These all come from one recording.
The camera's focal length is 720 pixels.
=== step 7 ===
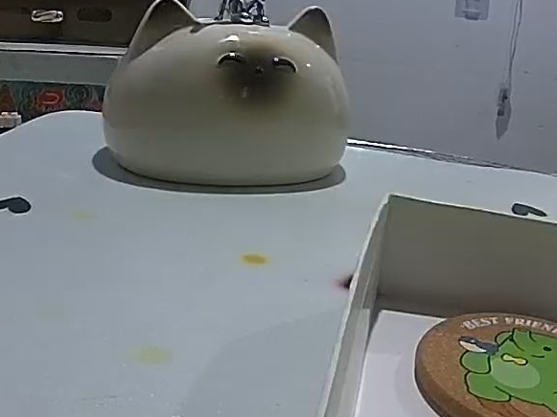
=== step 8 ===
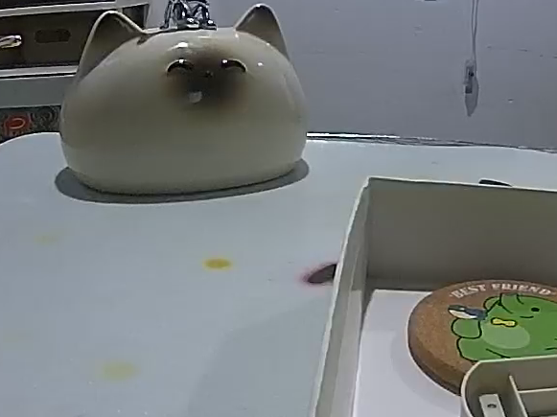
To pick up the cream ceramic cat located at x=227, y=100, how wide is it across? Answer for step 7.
112 mm.
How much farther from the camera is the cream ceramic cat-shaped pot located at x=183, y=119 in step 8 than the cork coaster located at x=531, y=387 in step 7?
185 mm.
